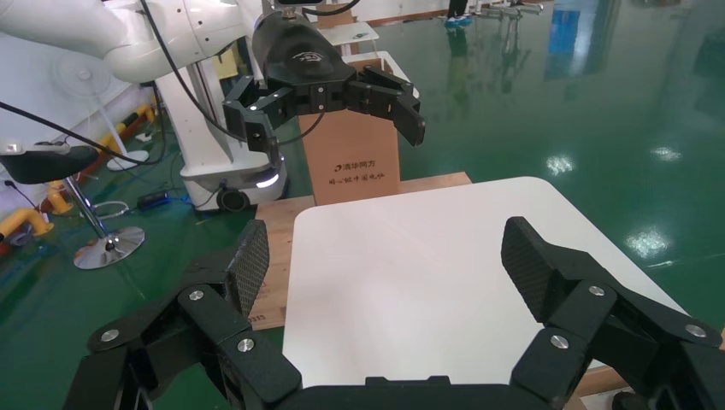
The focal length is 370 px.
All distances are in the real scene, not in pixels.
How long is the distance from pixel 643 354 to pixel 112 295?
1522 mm

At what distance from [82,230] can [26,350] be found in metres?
0.632

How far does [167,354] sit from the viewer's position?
0.306 ft

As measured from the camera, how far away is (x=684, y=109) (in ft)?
5.928

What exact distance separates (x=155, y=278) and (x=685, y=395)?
4.982ft

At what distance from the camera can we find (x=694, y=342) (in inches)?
3.23

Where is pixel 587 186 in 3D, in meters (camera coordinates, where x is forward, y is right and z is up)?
(1.359, 0.817, 0.083)

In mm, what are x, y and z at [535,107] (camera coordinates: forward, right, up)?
(1929, 887, 531)

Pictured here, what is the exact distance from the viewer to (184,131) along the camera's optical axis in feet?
4.259

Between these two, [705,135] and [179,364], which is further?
[705,135]

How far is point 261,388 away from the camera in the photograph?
7.0cm

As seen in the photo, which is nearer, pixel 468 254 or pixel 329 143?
pixel 468 254

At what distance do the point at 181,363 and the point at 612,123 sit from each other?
6.876 feet

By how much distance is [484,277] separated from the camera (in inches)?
24.72

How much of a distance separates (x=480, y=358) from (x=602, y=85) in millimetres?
2160

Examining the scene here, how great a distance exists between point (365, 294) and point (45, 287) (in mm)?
1341

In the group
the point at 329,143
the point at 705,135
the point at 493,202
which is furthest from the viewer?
the point at 705,135

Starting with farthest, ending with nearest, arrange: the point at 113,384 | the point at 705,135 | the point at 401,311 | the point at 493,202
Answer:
the point at 705,135 → the point at 493,202 → the point at 401,311 → the point at 113,384

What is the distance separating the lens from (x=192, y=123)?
4.222ft

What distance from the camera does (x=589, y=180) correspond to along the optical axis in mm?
1385

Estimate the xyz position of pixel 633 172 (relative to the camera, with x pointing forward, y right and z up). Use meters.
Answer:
(1.413, 1.025, 0.139)

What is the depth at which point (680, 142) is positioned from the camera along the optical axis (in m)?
1.573

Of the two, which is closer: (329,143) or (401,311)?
(401,311)
